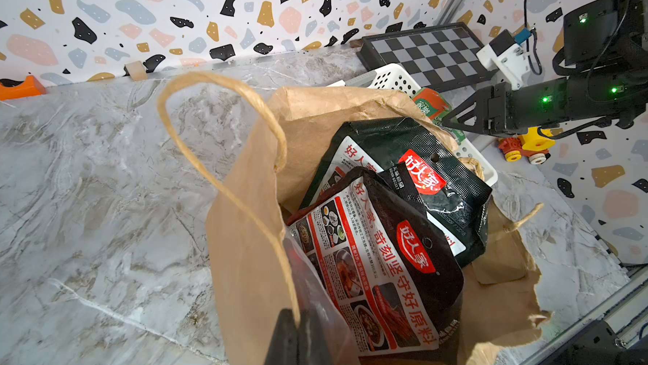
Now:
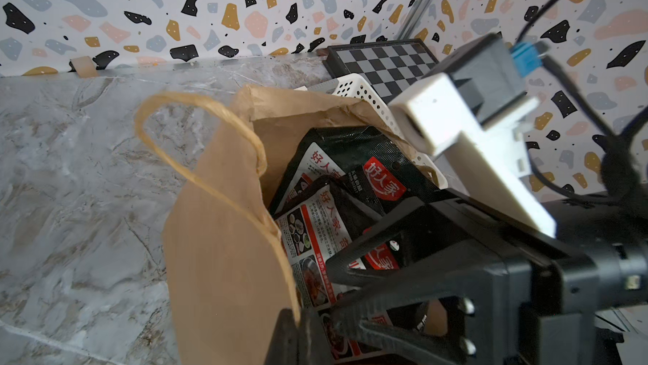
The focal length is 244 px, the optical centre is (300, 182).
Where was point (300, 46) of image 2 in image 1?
[334, 38]
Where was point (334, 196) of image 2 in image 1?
[367, 188]
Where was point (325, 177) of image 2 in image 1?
[358, 169]
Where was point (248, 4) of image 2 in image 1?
[283, 0]
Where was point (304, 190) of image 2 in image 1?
[337, 183]
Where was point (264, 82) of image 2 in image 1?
[298, 77]
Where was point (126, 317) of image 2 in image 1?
[176, 298]
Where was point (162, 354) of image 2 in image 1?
[206, 333]
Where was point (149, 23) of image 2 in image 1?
[191, 26]
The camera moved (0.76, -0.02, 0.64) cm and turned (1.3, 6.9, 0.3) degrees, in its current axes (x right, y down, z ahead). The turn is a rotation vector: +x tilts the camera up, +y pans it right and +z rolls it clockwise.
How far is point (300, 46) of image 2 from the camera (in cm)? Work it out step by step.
Same point in image 1: (334, 38)
Lens distortion: small, but non-square pixels can throw off triangulation
Estimated depth ~ 67.3 cm
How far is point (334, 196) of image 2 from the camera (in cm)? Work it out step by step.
Same point in image 1: (367, 188)
Lens distortion: small
Without the rotation = (367, 188) rotated by (-1.3, -6.9, -0.3) degrees = (336, 193)
Disparity in y = 193 - 196 = -3 px, too small to triangulate
Estimated depth ~ 25.0 cm
